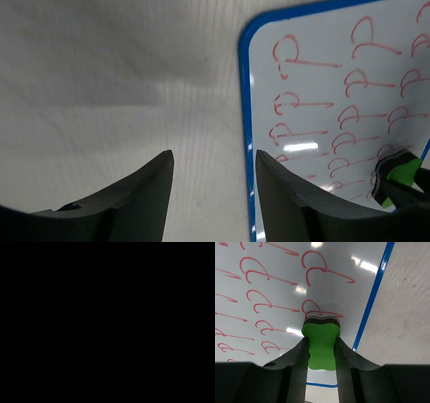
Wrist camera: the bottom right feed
Depth order question: does the spot at pixel x=221, y=308 come after the spot at pixel x=246, y=270 going away from the camera? True or false? true
the depth at the green bone-shaped eraser at x=321, y=342? A rough figure will do. Don't use digits. fifteen centimetres
Which is the closer of the two, the spot at pixel x=333, y=337 or the spot at pixel x=369, y=276? the spot at pixel x=369, y=276
which of the spot at pixel x=410, y=274 and the spot at pixel x=337, y=392 does the camera see from farther away the spot at pixel x=337, y=392
